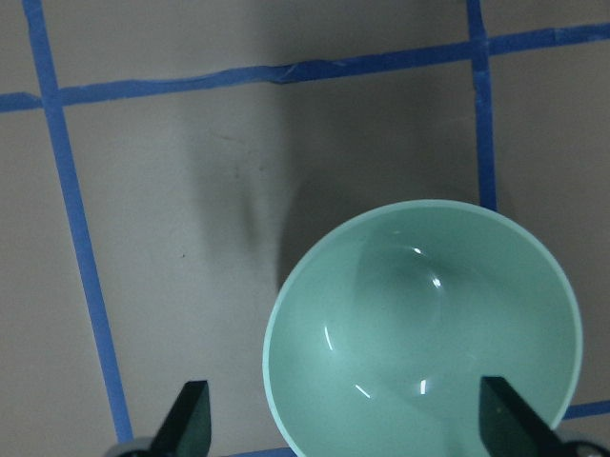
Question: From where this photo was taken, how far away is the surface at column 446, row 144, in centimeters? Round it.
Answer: Roughly 25 cm.

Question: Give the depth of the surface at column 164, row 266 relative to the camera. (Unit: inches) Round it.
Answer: That's 10 in.

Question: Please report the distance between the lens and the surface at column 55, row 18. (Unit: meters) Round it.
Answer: The camera is 0.23 m from the surface at column 55, row 18.

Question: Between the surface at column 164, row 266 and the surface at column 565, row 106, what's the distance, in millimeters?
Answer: Looks like 249 mm.

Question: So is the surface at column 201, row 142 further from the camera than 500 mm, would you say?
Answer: nope

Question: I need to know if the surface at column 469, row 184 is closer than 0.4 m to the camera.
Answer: yep

